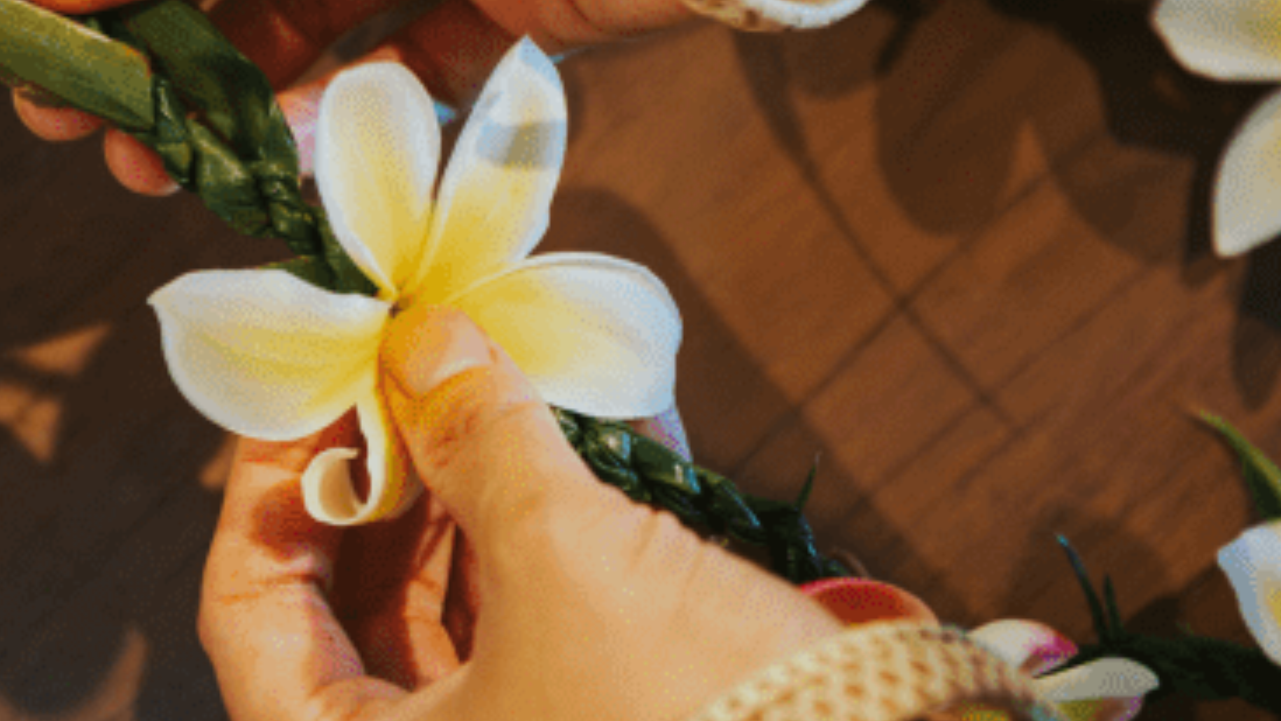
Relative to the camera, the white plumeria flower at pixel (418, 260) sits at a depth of 28.8 cm.
